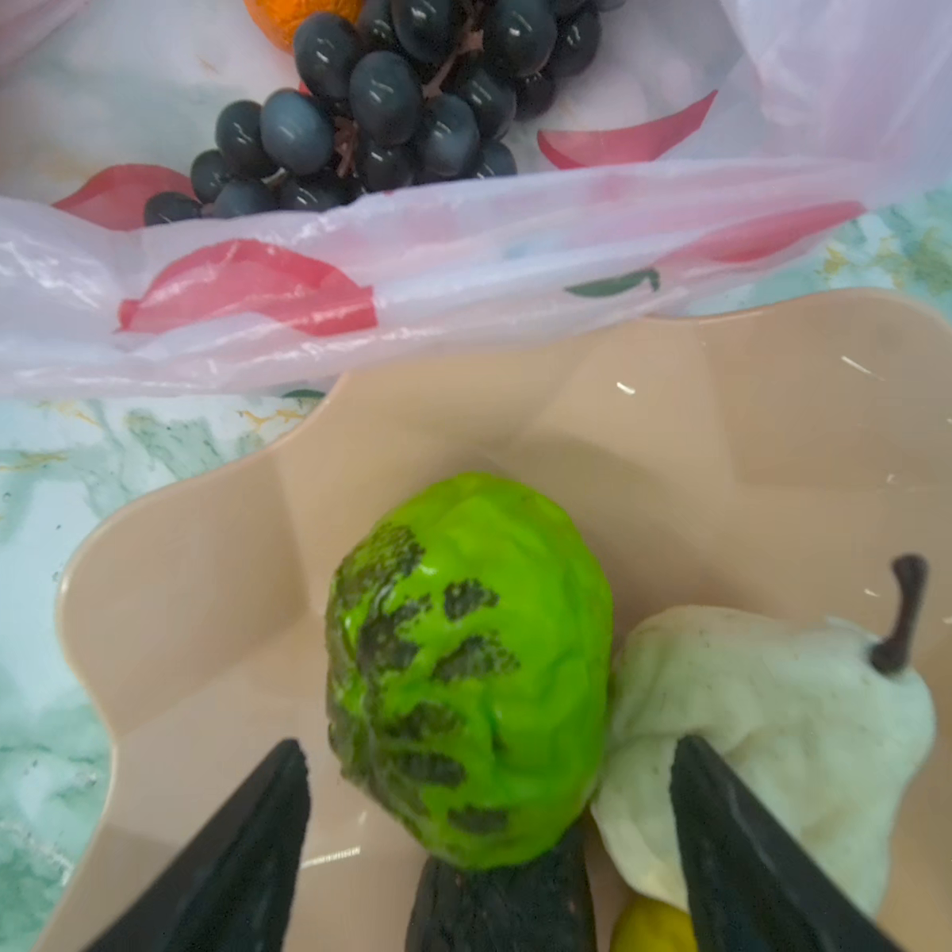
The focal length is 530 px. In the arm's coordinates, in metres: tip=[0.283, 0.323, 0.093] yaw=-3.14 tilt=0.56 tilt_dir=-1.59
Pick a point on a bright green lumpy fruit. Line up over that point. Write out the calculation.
Bright green lumpy fruit: at (474, 661)
Where the gripper would land: (477, 769)
Error right in the image ≈ -0.001 m
Error up in the image ≈ 0.019 m
Image right, in the arm's axes = (cos(yaw), sin(yaw)) = (cos(-3.14), sin(-3.14)) = (-1.000, -0.002)
Image up, in the arm's axes = (-sin(yaw), cos(yaw)) = (0.002, -1.000)
Move = error right × image right + error up × image up = -0.001 × (-1.000, -0.002) + 0.019 × (0.002, -1.000) = (0.001, -0.019) m
Goal = tip + move = (0.283, 0.323) + (0.001, -0.019) = (0.284, 0.304) m
Distance to move = √(0.001² + (-0.019)²) = 0.019 m
Lined up already (within 0.02 m)? 0.019 < 0.02, so yes
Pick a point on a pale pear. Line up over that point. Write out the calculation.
Pale pear: at (778, 716)
Where the gripper would land: (477, 769)
Error right in the image ≈ 0.056 m
Error up in the image ≈ 0.008 m
Image right, in the arm's axes = (cos(yaw), sin(yaw)) = (cos(-3.14), sin(-3.14)) = (-1.000, -0.002)
Image up, in the arm's axes = (-sin(yaw), cos(yaw)) = (0.002, -1.000)
Move = error right × image right + error up × image up = 0.056 × (-1.000, -0.002) + 0.008 × (0.002, -1.000) = (-0.056, -0.008) m
Goal = tip + move = (0.283, 0.323) + (-0.056, -0.008) = (0.227, 0.315) m
Distance to move = √((-0.056)² + (-0.008)²) = 0.057 m
Lined up already (within 0.02 m)? 0.057 ≥ 0.02, so no
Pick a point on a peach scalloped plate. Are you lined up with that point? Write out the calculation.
Peach scalloped plate: at (754, 429)
Where the gripper would land: (477, 769)
Error right in the image ≈ 0.072 m
Error up in the image ≈ 0.064 m
Image right, in the arm's axes = (cos(yaw), sin(yaw)) = (cos(-3.14), sin(-3.14)) = (-1.000, -0.002)
Image up, in the arm's axes = (-sin(yaw), cos(yaw)) = (0.002, -1.000)
Move = error right × image right + error up × image up = 0.072 × (-1.000, -0.002) + 0.064 × (0.002, -1.000) = (-0.072, -0.064) m
Goal = tip + move = (0.283, 0.323) + (-0.072, -0.064) = (0.211, 0.259) m
Distance to move = √((-0.072)² + (-0.064)²) = 0.096 m
Lined up (within 0.02 m)? 0.096 ≥ 0.02, so no
